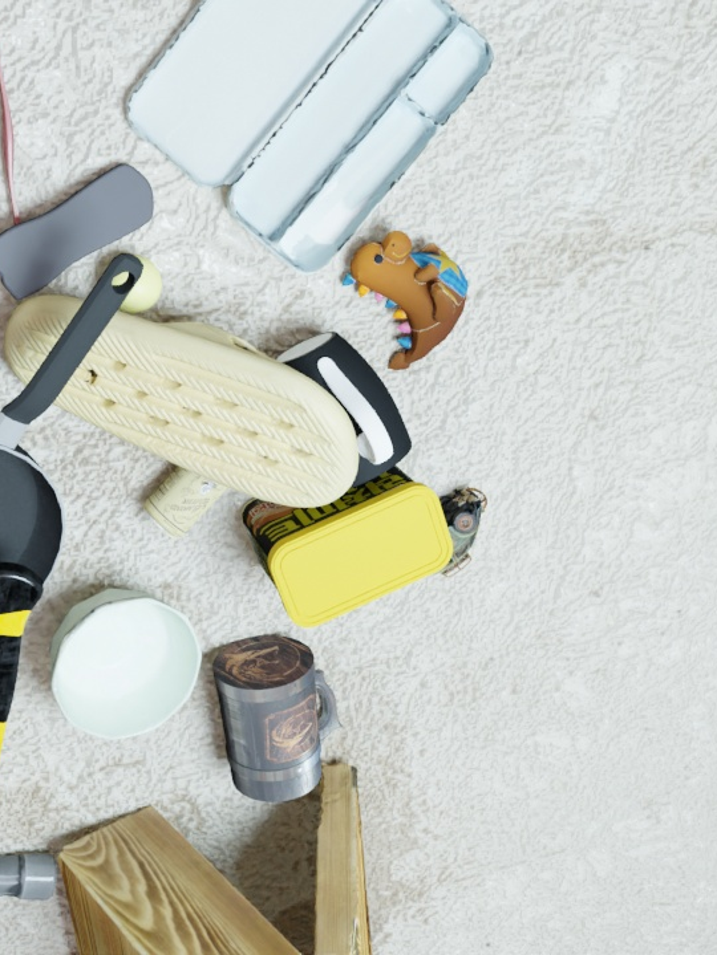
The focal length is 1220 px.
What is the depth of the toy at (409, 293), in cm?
90.1
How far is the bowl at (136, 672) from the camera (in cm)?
92.8
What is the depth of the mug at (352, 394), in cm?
87.5
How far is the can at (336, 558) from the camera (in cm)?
91.6
